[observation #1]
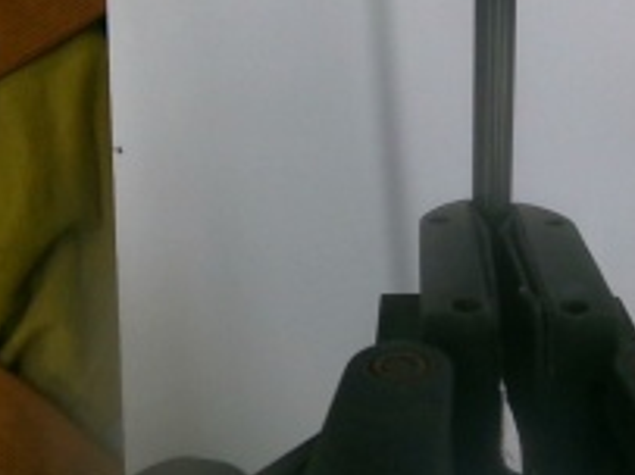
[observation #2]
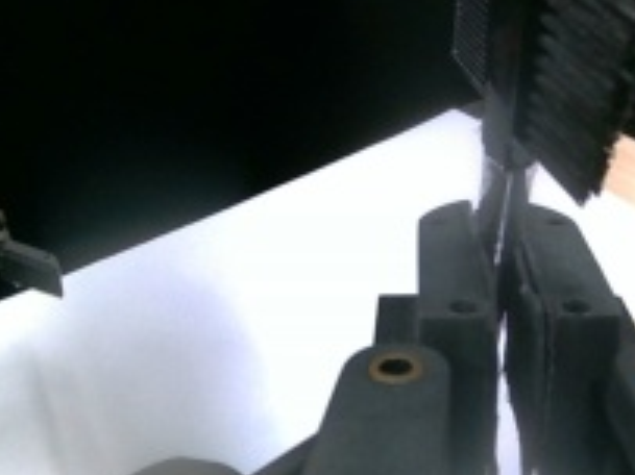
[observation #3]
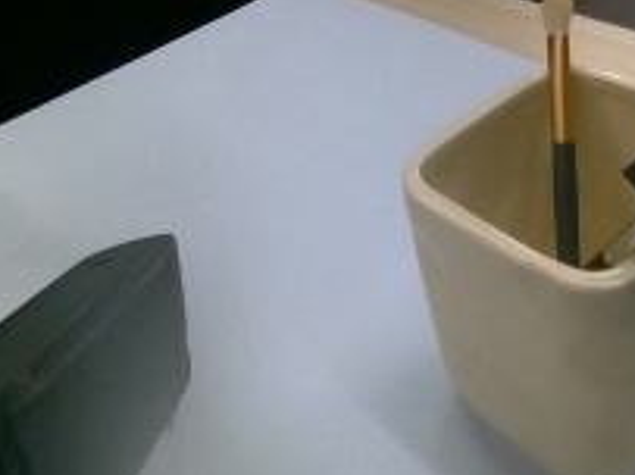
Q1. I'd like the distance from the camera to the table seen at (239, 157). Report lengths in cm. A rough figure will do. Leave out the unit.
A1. 43

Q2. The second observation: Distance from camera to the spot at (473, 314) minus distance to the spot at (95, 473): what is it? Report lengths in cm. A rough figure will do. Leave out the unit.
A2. -34

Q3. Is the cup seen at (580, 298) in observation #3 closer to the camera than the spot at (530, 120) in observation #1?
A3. Yes.

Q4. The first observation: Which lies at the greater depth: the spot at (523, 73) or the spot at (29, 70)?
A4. spot at (29, 70)

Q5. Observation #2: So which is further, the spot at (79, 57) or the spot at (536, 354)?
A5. spot at (79, 57)

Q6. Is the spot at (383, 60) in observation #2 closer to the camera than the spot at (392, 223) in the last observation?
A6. No.

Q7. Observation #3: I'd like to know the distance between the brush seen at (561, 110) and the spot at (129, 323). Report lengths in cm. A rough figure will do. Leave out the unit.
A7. 17

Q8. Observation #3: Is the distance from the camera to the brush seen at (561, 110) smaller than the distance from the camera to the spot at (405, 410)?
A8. Yes.

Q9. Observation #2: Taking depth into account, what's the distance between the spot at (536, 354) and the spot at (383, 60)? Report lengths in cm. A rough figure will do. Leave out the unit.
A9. 120

